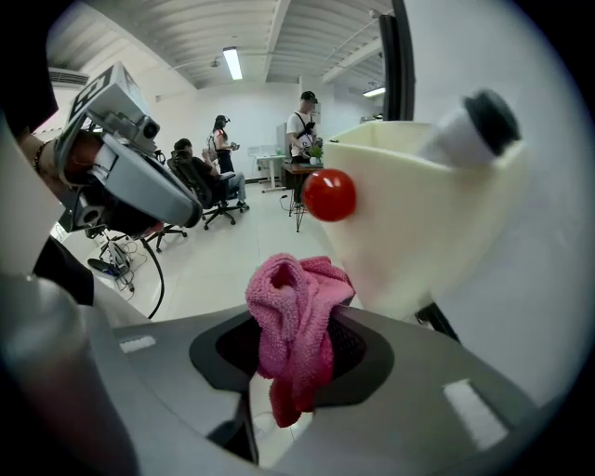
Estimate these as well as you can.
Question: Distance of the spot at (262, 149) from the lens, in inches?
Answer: The depth is 105.0 inches.

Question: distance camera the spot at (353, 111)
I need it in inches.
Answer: Somewhere near 113.7 inches.

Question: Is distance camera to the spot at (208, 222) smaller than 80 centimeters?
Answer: no

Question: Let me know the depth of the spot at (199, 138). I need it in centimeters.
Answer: Close to 268.9 centimeters.

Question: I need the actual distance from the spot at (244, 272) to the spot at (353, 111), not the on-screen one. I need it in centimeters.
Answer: Roughly 446.8 centimeters in a straight line.

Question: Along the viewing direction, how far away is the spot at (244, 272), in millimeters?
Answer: Its depth is about 1234 millimeters.

